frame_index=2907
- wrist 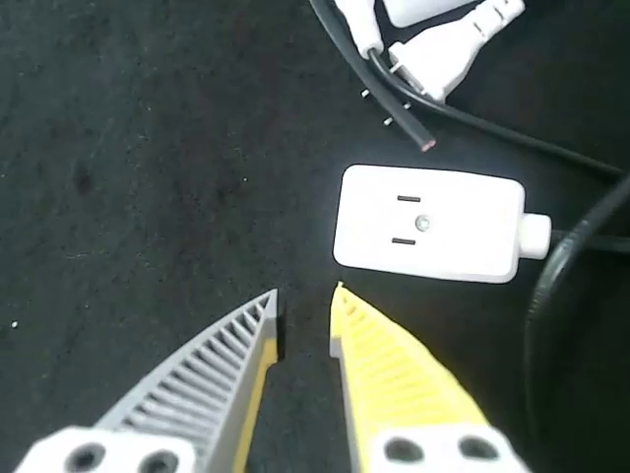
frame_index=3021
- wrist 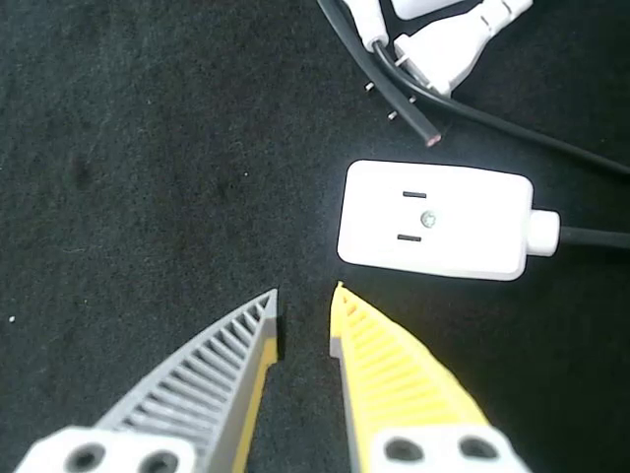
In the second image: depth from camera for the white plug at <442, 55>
13.4 cm
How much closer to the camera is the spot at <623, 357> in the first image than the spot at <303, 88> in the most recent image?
3.6 cm
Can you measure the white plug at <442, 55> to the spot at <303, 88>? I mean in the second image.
4.8 cm
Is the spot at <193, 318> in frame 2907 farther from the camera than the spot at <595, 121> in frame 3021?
Yes
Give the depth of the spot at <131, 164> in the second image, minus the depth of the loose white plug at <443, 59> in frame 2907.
3.7 cm
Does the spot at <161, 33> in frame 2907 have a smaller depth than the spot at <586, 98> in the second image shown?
No
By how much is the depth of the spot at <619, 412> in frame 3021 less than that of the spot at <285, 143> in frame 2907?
4.0 cm
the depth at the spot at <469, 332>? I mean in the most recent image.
13.1 cm
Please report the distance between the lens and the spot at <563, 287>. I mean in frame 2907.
12.8 cm
